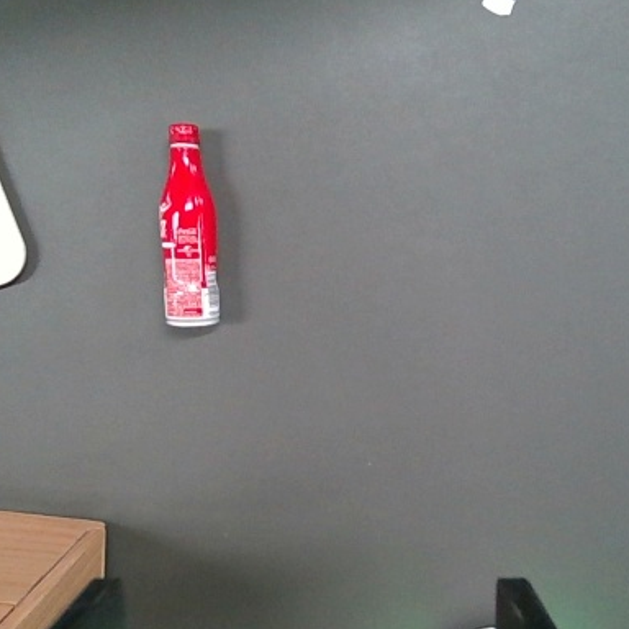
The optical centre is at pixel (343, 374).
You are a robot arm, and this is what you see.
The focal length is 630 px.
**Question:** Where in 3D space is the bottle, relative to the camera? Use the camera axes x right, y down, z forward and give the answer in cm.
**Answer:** (-14.4, -15.5, 59.1)

